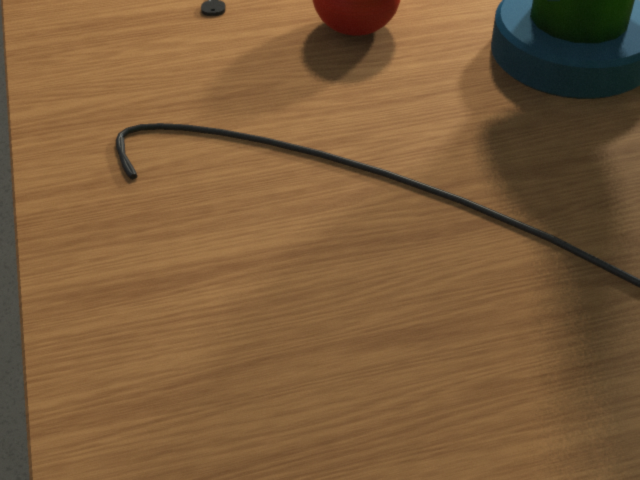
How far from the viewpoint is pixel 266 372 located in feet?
1.722

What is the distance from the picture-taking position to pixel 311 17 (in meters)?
0.806

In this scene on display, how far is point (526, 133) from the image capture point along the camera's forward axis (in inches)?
27.00

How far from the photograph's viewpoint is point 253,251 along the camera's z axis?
1.954 feet

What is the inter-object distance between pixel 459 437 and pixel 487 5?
460 mm

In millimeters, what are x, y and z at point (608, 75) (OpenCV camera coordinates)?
(219, -125, 699)

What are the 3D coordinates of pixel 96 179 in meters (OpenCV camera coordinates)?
(-0.157, -0.043, 0.648)

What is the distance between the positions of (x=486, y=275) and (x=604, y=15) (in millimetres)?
248

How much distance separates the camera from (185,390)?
516mm

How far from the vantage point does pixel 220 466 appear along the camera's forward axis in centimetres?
48.0

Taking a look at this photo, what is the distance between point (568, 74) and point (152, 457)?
425mm

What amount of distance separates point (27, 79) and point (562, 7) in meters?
0.422

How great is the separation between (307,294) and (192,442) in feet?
0.403

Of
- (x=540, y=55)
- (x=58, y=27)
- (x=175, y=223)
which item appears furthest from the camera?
(x=58, y=27)

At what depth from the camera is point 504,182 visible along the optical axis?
0.645 meters

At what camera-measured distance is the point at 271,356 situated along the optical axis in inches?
20.99

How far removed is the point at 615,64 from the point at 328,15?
23.0cm

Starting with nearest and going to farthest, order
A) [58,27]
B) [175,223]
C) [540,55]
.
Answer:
[175,223]
[540,55]
[58,27]

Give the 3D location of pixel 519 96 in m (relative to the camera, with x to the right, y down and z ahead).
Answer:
(0.156, -0.112, 0.720)

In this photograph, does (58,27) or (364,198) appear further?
(58,27)

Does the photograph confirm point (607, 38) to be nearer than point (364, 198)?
No

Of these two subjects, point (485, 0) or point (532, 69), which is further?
point (485, 0)

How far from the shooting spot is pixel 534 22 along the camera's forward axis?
28.80 inches
